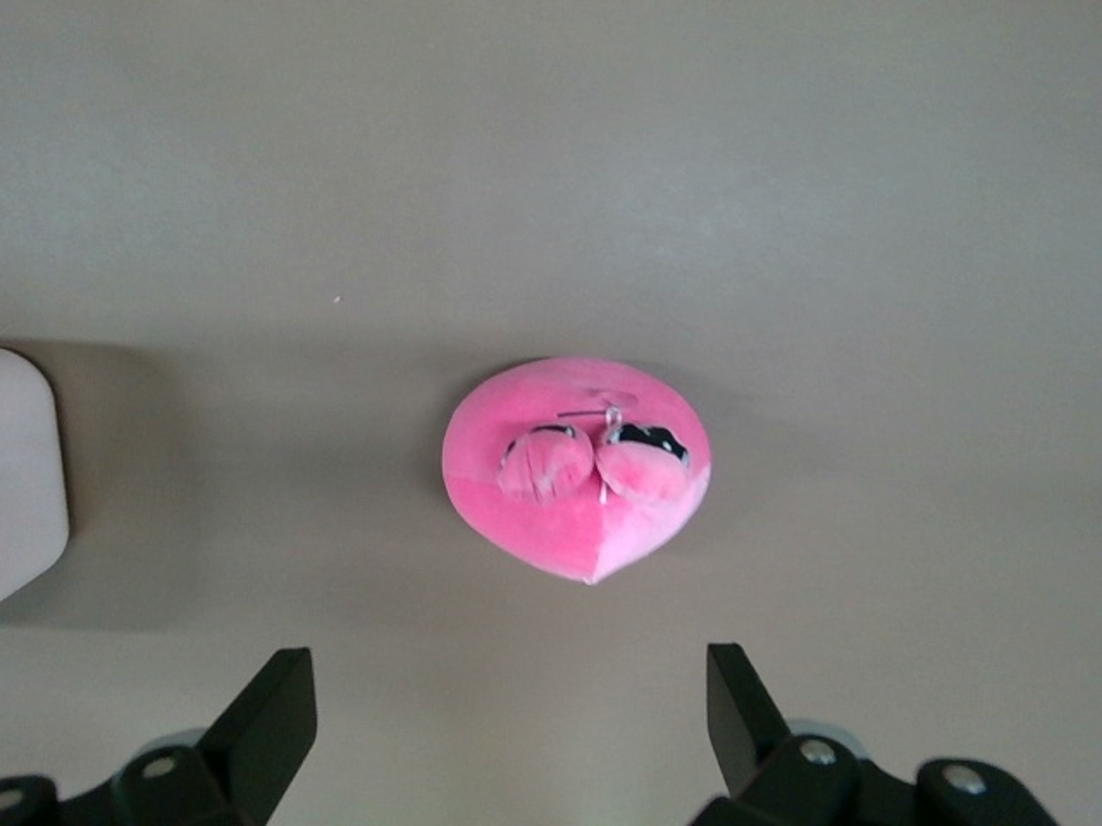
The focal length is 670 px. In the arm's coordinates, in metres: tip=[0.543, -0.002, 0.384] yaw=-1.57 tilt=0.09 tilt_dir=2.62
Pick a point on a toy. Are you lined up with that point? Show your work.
Toy: pixel (575, 470)
Spot straight below the gripper: (547, 457)
Error right in the image: about 0.015 m
Error up in the image: about -0.010 m
Image right, in the arm's axes = (cos(yaw), sin(yaw)) = (cos(-1.57), sin(-1.57)) = (0.001, -1.000)
Image up, in the arm's axes = (-sin(yaw), cos(yaw)) = (1.000, 0.001)
Move = error right * image right + error up * image up = 0.015 * (0.001, -1.000) + (-0.010) * (1.000, 0.001) = (-0.010, -0.015) m
Target = tip + move = (0.543, -0.002) + (-0.010, -0.015) = (0.533, -0.017) m
Length of the move = sqrt((-0.010)^2 + (-0.015)^2) = 0.018 m
Lined up (within 0.02 m)? 0.018 < 0.02, so yes
